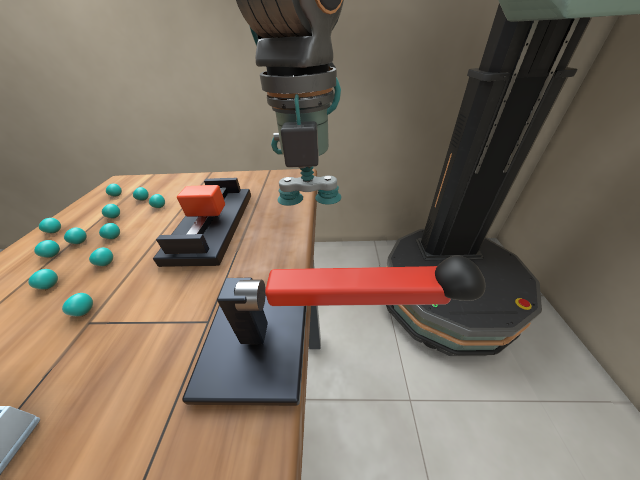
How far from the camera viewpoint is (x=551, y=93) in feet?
2.118

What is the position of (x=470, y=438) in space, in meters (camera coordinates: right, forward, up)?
(0.486, 0.787, -0.641)

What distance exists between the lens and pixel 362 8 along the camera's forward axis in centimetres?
85.0

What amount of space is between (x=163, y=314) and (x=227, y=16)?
3.523 ft

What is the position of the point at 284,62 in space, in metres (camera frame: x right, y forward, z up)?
(-0.029, 0.197, 0.144)

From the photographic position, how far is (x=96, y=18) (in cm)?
88.1

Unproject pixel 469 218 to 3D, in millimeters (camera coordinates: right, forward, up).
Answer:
(559, 910, 80)

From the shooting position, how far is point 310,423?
0.837 m

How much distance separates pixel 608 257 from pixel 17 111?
2.510 m

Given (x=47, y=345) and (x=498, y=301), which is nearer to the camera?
(x=47, y=345)

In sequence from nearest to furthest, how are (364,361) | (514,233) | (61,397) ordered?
(61,397) < (364,361) < (514,233)

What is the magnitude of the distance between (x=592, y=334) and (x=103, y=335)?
1508 millimetres

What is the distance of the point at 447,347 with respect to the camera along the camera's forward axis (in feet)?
2.994

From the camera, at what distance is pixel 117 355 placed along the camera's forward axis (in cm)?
24.8

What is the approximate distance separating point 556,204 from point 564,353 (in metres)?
0.634

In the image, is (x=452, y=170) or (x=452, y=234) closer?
(x=452, y=170)

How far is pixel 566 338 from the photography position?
1016mm

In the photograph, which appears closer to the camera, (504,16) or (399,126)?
(504,16)

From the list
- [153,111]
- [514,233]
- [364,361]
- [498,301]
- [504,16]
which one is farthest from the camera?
[514,233]

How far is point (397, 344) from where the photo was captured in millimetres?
1031

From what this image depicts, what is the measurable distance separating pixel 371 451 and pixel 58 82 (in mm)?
1842

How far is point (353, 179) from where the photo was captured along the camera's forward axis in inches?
50.05

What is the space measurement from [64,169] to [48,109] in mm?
308
